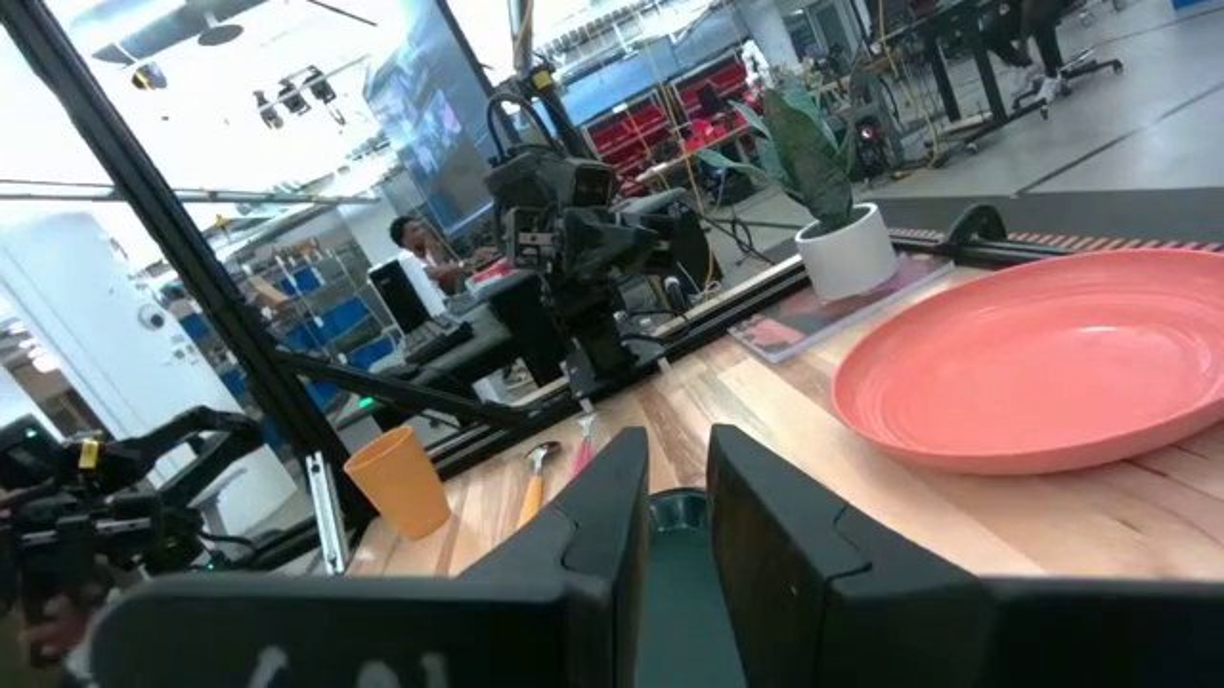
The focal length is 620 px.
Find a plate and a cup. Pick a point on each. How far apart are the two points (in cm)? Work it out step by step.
Plate: pixel (1045, 385), depth ≈ 40.4 cm
Cup: pixel (398, 478), depth ≈ 60.5 cm
Difference in the image plane ≈ 50.5 cm
Depth difference = 60.5 - 40.4 = 20.1 cm
Total distance = sqrt(difference in the image plane^2 + depth difference^2) = sqrt(50.5^2 + 20.1^2) = 54.4 cm
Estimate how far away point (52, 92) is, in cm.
59.9
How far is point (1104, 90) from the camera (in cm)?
409.3
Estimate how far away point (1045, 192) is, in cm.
307.0
